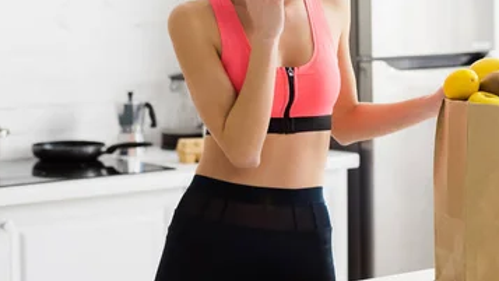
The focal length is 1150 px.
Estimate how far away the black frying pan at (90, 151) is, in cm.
325.6
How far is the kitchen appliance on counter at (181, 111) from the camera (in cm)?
380.6
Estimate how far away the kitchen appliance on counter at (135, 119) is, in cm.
358.6
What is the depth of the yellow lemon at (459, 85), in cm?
181.2
